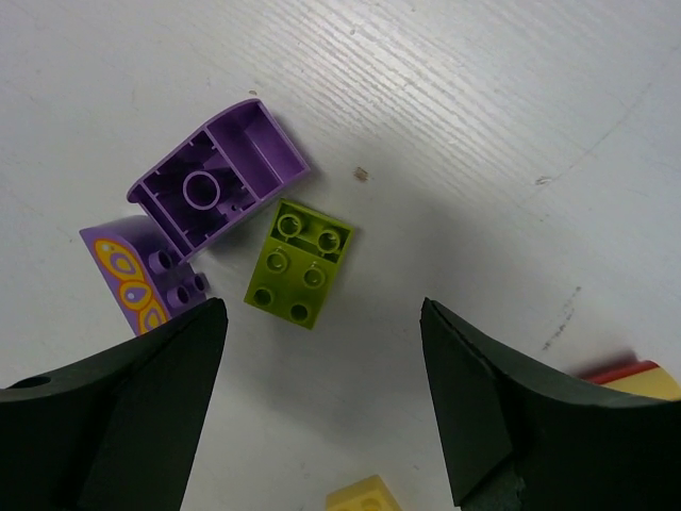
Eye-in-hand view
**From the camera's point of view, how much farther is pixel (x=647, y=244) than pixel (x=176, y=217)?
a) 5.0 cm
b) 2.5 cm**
b

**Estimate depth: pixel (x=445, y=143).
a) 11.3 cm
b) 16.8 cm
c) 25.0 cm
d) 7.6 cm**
b

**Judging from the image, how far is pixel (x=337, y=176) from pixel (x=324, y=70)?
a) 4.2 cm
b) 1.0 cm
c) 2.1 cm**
a

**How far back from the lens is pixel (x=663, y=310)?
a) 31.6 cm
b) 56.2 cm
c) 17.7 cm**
c

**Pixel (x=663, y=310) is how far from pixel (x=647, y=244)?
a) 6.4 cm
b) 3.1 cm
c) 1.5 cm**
b

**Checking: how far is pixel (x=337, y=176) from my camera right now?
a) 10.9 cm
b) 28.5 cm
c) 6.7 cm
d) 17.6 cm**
d

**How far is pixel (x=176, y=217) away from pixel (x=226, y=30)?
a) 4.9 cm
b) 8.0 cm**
b

